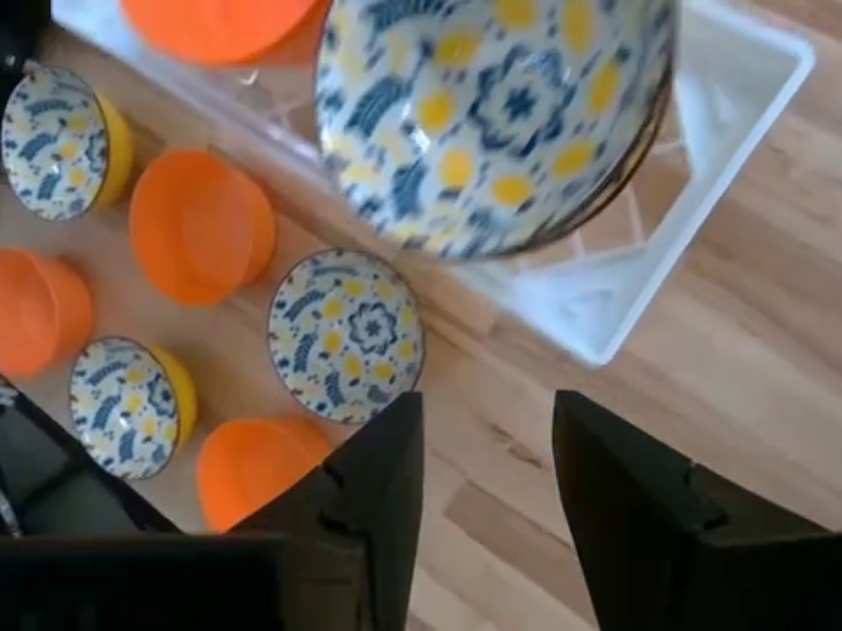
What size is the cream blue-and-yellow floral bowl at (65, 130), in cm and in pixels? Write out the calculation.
Physical size: about 12.1 cm
Edges: (36, 69), (89, 210)
Size in pixels = sqrt((89 - 36)^2 + (210 - 69)^2) = 151 px
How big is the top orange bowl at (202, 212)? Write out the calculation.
Physical size: about 11.8 cm
Edges: (202, 151), (202, 304)
Size in pixels = 304 - 151 = 153 px
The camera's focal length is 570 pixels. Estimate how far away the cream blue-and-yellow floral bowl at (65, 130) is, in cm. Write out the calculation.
Depth = focal length * physical size / size in pixels = 570 * 12.1 / 151 = 45.7 cm
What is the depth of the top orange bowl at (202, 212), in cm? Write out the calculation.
Depth = focal length * physical size / size in pixels = 570 * 11.8 / 153 = 44.0 cm
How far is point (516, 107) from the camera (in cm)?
22.7
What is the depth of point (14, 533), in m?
1.794
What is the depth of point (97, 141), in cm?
49.5
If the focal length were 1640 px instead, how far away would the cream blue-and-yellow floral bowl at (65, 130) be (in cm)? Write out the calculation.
Depth = focal length * physical size / size in pixels = 1640 * 12.1 / 151 = 131.4 cm
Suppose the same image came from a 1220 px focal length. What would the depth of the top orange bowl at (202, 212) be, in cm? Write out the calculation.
Depth = focal length * physical size / size in pixels = 1220 * 11.8 / 153 = 94.1 cm
